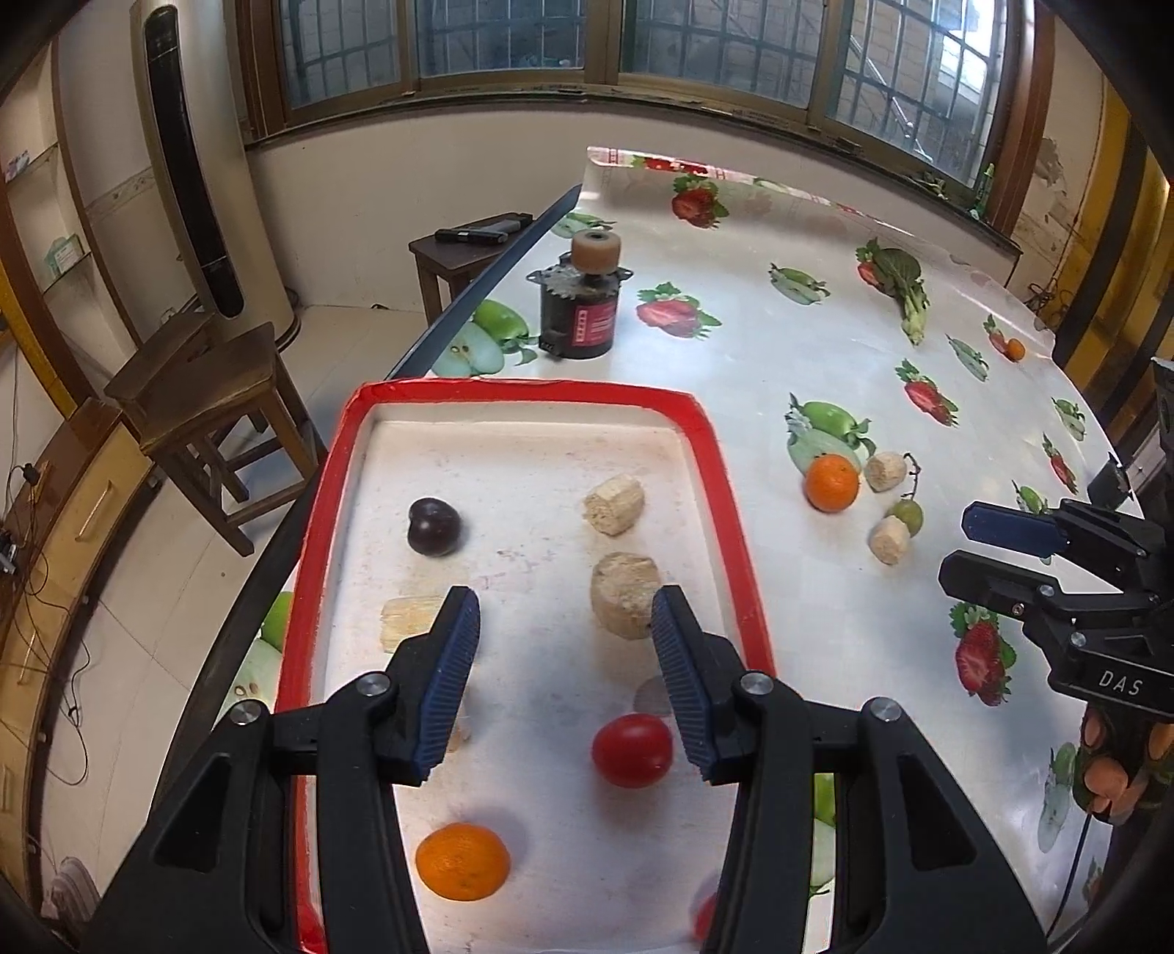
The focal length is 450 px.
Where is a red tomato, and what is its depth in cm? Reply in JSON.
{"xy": [633, 746], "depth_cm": 14.9}
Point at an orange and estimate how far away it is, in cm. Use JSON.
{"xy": [833, 481], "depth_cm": 23.6}
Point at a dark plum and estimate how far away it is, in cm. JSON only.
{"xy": [434, 525], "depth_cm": 20.1}
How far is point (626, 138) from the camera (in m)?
1.00
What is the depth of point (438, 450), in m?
0.25
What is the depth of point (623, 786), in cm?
14.6
